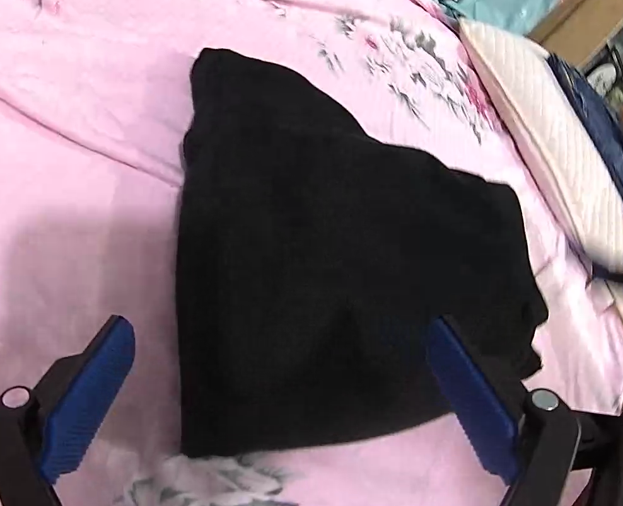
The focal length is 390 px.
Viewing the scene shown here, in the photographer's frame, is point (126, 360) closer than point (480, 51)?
Yes

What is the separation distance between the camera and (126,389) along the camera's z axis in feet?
0.483

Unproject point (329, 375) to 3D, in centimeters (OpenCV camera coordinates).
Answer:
(0.9, 5.7, 17.3)

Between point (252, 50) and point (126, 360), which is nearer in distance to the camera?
point (126, 360)

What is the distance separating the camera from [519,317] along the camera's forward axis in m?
0.254

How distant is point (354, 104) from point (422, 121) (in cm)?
10.9

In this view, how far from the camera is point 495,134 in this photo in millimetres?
583

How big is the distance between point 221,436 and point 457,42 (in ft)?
2.438

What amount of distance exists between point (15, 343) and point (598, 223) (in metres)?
0.792

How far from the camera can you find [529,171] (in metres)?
0.636

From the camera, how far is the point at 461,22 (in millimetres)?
618

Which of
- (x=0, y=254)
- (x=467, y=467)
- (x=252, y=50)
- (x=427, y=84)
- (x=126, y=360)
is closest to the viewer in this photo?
(x=126, y=360)

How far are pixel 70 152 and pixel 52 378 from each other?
15.2 cm

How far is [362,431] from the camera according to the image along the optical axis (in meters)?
0.177

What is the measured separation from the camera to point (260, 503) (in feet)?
0.490

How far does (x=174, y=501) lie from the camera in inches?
5.17

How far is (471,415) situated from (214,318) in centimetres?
11.3

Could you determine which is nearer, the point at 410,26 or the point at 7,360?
the point at 7,360

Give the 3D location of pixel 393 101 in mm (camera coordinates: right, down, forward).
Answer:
(93, -164, 399)

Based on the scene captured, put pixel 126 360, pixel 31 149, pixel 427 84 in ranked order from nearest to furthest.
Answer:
pixel 126 360 < pixel 31 149 < pixel 427 84

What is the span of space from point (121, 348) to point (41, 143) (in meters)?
0.143

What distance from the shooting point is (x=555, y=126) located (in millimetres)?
587

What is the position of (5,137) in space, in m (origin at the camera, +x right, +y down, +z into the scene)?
(-0.165, -0.059, 0.155)
